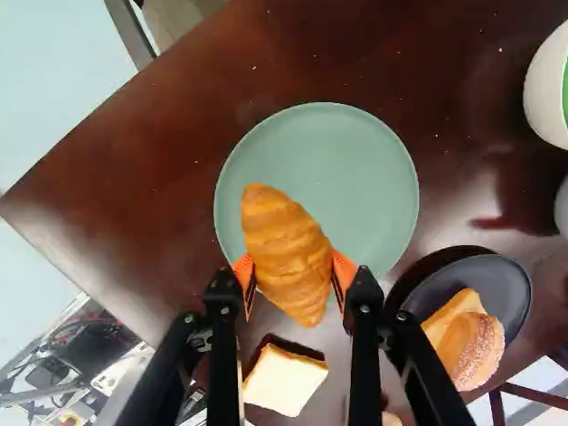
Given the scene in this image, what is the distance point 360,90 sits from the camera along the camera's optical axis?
25.2 centimetres

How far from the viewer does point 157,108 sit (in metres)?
0.246

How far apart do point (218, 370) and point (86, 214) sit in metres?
0.282

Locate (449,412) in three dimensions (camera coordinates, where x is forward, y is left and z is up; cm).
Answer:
(7.1, -6.1, -7.4)

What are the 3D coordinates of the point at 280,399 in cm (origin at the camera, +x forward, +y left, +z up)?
(34.0, 0.5, -30.9)

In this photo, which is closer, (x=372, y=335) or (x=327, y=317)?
(x=372, y=335)

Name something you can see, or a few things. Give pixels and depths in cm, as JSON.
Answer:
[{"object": "plate", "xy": [361, 183], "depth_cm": 27.3}, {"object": "croissant", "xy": [287, 252], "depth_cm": 15.1}]

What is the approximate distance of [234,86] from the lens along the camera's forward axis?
0.803ft

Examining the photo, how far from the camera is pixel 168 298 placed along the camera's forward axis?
0.304 m

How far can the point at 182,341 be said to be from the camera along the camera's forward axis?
0.354 ft

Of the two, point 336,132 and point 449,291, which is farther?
point 449,291

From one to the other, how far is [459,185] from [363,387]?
0.314 m

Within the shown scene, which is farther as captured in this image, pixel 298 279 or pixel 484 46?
pixel 484 46

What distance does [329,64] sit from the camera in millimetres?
244

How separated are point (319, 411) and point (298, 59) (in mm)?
565

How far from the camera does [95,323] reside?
0.618 metres

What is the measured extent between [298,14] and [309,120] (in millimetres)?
106

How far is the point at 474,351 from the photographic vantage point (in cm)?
27.6
